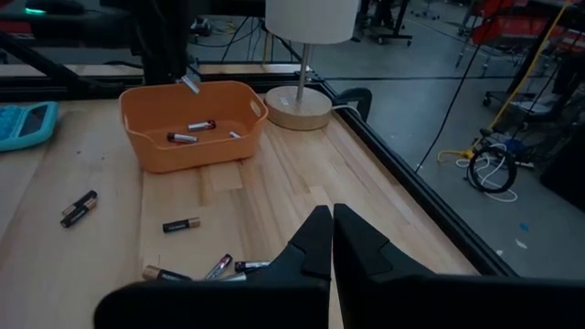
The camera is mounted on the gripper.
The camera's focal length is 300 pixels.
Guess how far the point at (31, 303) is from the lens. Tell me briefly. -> In this image, the depth of the point at (31, 303) is roughly 275 mm.
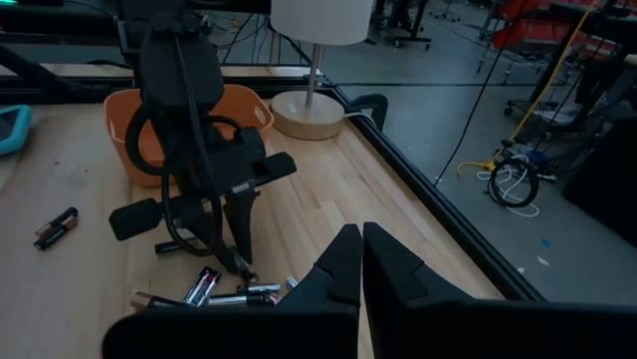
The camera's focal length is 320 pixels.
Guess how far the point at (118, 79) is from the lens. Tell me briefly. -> In this image, the depth of the point at (118, 79) is roughly 605 mm.
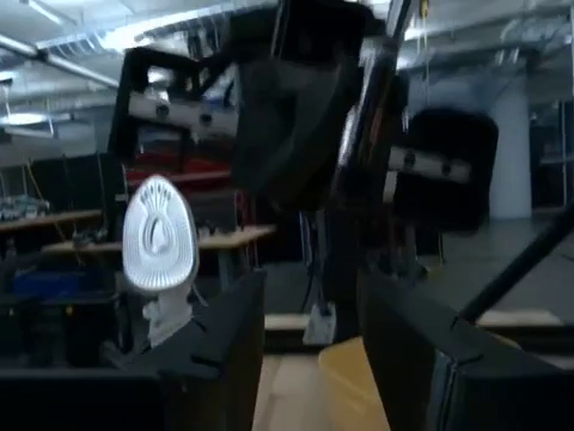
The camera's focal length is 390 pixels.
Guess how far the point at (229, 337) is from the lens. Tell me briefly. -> In this image, the depth of the point at (229, 337) is roughly 67 mm.
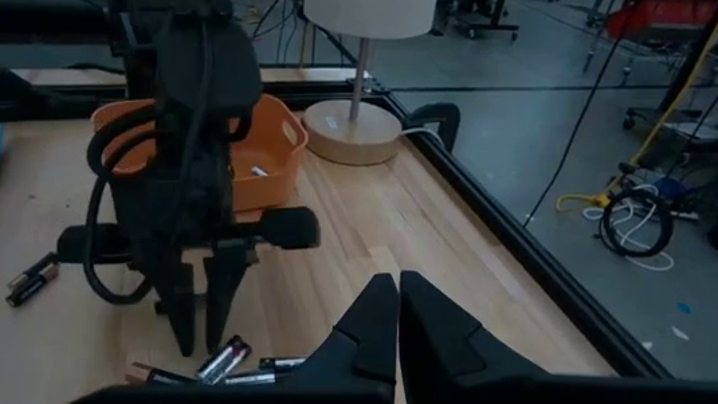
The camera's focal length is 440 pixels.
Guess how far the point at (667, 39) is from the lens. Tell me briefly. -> In this image, the depth of the point at (667, 39) is roughly 3411 mm.
